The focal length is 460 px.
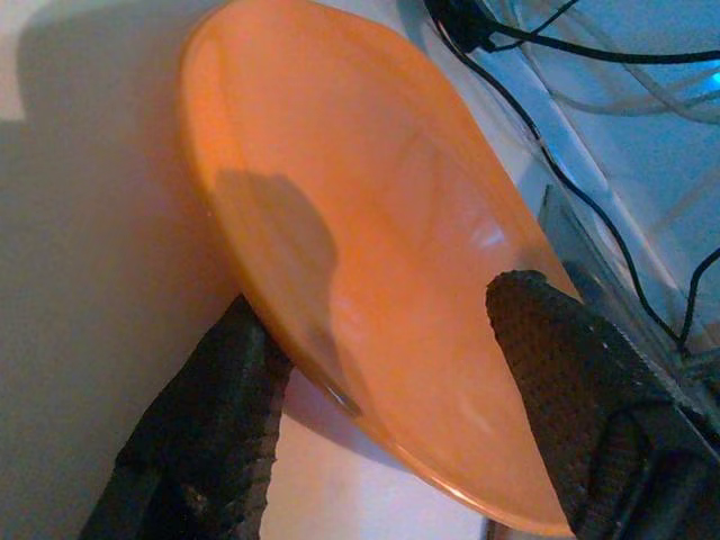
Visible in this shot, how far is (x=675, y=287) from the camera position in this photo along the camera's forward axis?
1.497ft

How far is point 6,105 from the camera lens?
0.10 metres

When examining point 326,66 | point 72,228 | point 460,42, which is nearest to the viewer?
point 72,228

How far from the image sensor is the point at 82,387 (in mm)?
82

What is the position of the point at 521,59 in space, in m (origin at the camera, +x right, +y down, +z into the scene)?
(0.147, -0.196, 0.424)

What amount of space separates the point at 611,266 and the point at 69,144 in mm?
454

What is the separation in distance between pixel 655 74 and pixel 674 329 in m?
0.25

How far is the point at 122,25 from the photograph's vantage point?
126 mm

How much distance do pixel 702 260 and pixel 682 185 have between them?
0.257 ft

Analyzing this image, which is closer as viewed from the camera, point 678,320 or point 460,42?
point 460,42

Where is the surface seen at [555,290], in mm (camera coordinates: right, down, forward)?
(37, 4, 88)

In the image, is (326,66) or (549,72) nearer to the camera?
(326,66)

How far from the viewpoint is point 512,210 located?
0.25 metres

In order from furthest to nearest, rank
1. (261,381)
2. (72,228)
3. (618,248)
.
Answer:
(618,248), (72,228), (261,381)

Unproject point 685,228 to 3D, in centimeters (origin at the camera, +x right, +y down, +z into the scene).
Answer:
(31.2, -3.8, 43.8)

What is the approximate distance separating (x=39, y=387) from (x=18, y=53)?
3.07 inches

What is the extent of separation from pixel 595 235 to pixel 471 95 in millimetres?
192

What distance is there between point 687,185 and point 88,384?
1.646 ft

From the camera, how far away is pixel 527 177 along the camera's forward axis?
0.37 meters

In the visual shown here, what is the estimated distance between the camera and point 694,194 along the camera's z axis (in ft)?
1.39

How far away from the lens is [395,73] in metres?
0.21

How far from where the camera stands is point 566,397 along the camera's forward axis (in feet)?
0.24

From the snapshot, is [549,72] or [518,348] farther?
[549,72]
